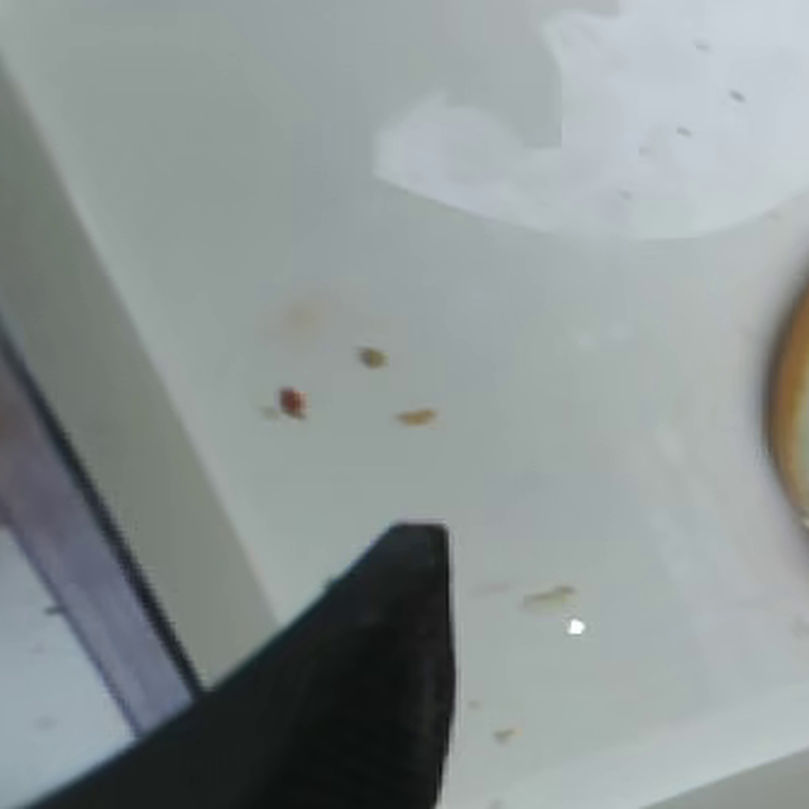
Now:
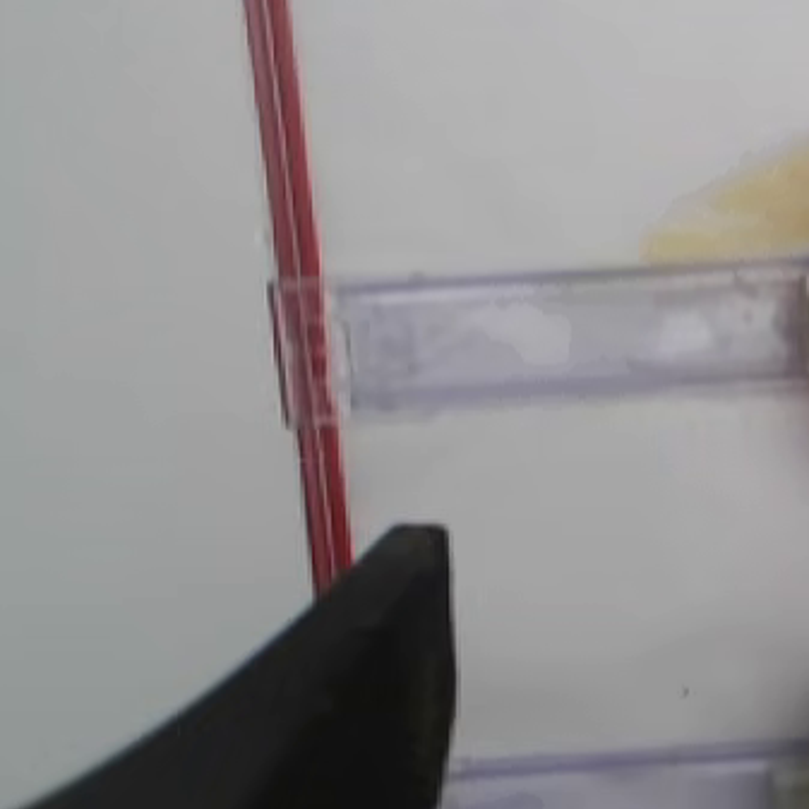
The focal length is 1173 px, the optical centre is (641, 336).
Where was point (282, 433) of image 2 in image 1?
out of view
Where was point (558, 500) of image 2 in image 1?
out of view
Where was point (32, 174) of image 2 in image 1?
out of view
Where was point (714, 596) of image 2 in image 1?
out of view
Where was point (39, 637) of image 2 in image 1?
out of view
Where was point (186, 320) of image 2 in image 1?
out of view
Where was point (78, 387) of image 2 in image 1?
out of view
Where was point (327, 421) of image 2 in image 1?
out of view
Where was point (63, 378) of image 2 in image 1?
out of view
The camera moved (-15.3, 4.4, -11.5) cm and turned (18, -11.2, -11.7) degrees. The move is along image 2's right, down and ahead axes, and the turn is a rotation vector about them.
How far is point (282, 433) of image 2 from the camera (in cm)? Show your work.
In image 1: out of view, so can't triangulate
Depth by eye ≈ 30.8 cm
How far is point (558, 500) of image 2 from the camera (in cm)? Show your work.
In image 1: out of view, so can't triangulate
Depth by eye ≈ 31.3 cm
